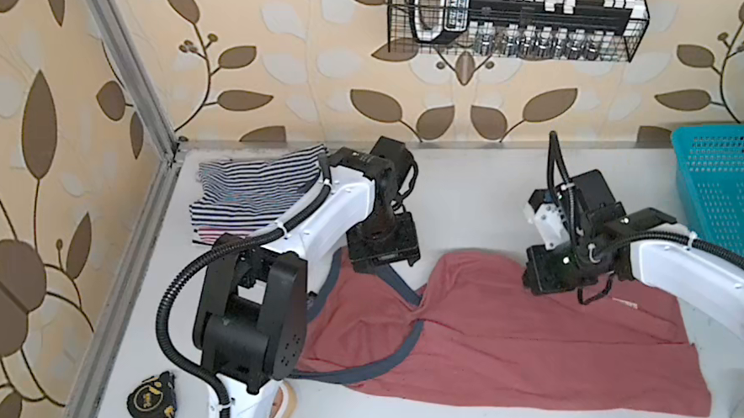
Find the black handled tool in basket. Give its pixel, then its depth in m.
(443, 2), 0.847 m
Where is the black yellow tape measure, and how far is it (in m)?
(154, 400), 0.875 m
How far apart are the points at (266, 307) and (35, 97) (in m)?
0.549
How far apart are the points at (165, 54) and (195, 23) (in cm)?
10.1
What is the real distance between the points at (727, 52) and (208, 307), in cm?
97.4
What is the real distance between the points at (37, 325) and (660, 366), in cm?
91.2
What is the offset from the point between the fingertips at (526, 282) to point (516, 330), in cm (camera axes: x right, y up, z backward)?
-1.2, -7.9, -2.4
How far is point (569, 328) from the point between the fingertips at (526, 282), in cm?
10.9
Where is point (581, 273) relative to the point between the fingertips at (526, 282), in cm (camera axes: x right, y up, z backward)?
4.7, 2.8, 14.6
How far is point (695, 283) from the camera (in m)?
0.598
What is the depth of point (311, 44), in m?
1.086
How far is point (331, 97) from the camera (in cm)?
117.8
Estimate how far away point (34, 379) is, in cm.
86.9
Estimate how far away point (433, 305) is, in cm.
98.8
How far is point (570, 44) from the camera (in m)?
0.895
